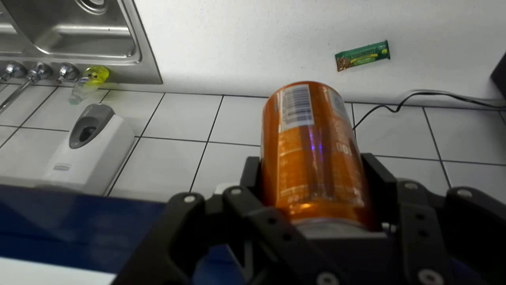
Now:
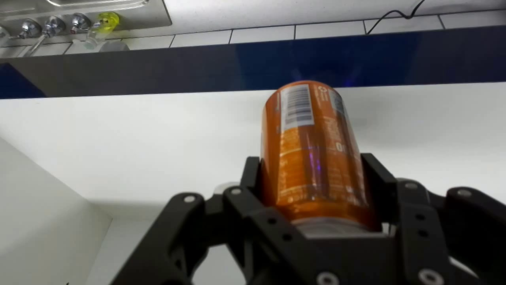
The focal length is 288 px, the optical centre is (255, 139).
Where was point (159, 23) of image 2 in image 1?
[149, 81]
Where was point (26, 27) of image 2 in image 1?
[10, 70]
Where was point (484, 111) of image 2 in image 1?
out of view
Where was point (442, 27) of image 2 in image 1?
[425, 119]
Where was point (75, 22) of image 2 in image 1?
[62, 71]
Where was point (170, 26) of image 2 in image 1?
[161, 85]
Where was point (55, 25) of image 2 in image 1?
[42, 70]
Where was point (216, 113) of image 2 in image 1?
out of view
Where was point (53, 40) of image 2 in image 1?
[38, 83]
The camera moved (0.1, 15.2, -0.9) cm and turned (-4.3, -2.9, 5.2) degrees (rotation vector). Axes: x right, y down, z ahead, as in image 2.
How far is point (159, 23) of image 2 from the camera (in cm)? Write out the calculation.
Match in image 1: (149, 81)
Lens distortion: small
Without the rotation = (149, 81) rotated by (4.3, 2.9, -5.2) degrees = (158, 69)
Disparity in y = 69 - 23 = 46 px
Pixels from centre = 69 - 139 = -70 px
Depth = (focal length * move down - pixels from centre * move ahead) / disparity = (288 * 15.2 - (-70) * (-0.9)) / 46 = (4377.6 - 63) / 46 = 4314.6 / 46 = 93.8 cm
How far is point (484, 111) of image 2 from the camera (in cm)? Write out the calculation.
Match in image 1: out of view, so can't triangulate
Estimated depth ≈ 24.2 cm
